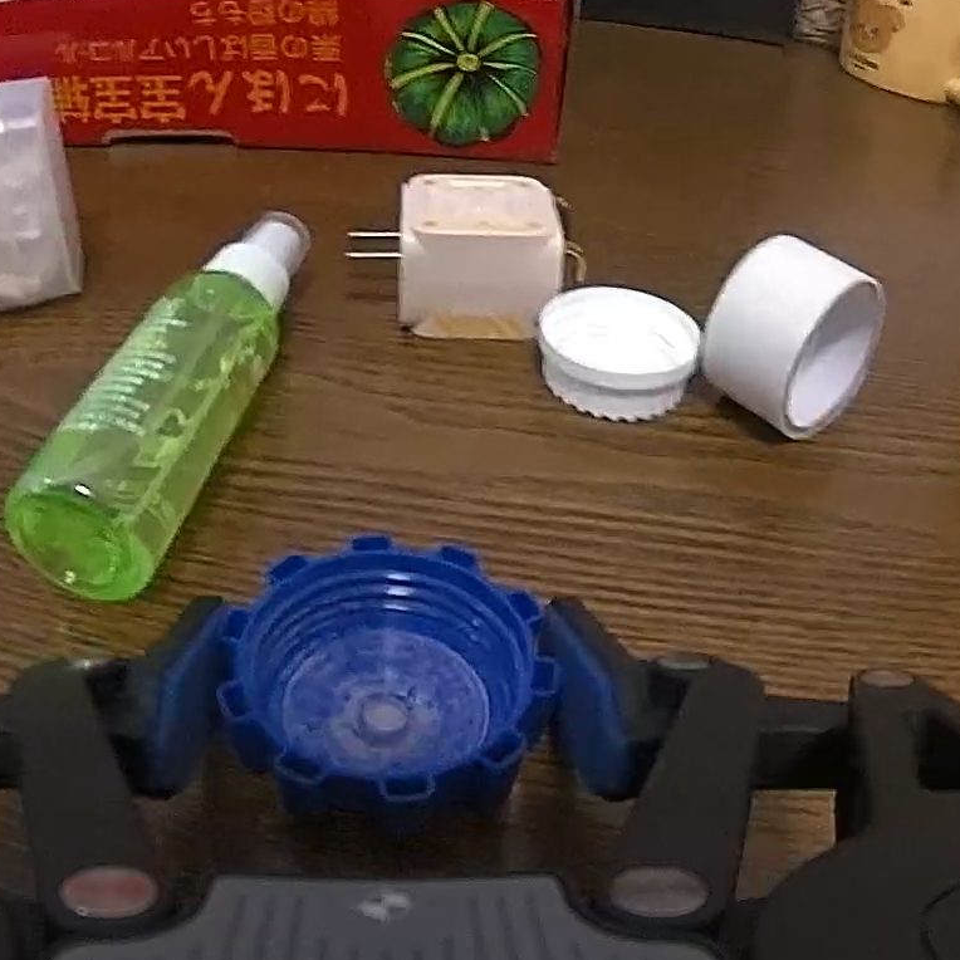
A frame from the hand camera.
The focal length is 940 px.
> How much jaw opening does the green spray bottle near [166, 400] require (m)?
0.032 metres
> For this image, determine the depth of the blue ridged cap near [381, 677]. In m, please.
0.133 metres
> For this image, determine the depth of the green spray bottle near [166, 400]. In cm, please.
18.7 centimetres
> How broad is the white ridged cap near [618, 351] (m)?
0.040 metres
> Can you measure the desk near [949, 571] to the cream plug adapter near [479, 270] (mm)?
140 millimetres
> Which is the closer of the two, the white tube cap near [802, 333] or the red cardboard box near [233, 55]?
the white tube cap
